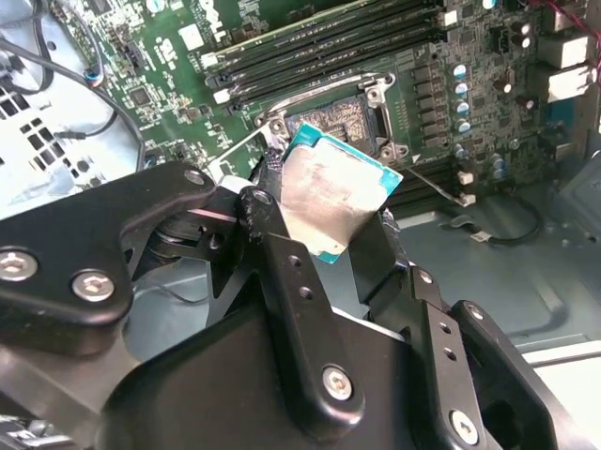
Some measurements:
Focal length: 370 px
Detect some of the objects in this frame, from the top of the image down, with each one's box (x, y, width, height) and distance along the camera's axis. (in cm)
- green computer motherboard: [83, 0, 492, 193]; 25.0 cm
- black RAM slot: [215, 0, 209, 78]; 23.8 cm
- black RAM slot: [219, 0, 181, 68]; 23.1 cm
- black cable: [2, 0, 52, 96]; 23.3 cm
- black cable: [0, 0, 48, 29]; 22.6 cm
- black cable: [54, 0, 51, 88]; 23.9 cm
- black RAM slot: [215, 15, 209, 72]; 23.5 cm
- black RAM slot: [229, 28, 213, 83]; 24.7 cm
- black cable: [0, 38, 146, 134]; 27.4 cm
- black cable: [54, 111, 65, 29]; 28.4 cm
- black cable: [441, 195, 103, 52]; 28.7 cm

